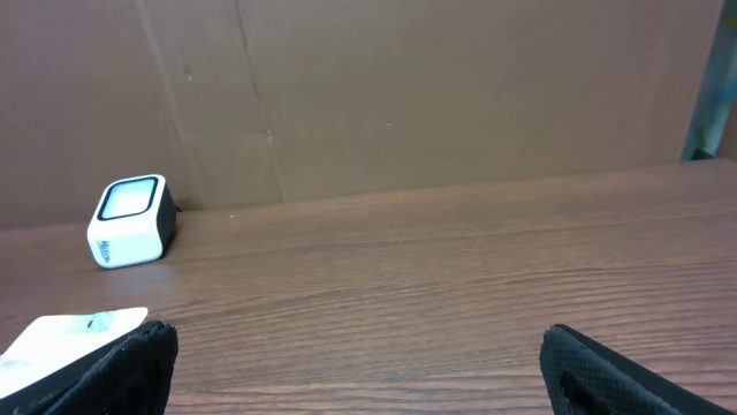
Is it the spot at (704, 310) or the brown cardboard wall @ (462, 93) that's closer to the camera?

the spot at (704, 310)

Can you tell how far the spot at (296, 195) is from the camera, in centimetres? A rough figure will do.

approx. 65 cm

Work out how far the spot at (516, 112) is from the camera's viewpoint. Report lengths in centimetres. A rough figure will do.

approx. 59 cm

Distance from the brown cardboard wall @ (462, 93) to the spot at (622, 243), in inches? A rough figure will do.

approx. 12 in

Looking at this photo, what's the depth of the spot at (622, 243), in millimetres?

approx. 427 mm

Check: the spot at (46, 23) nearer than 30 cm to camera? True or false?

false

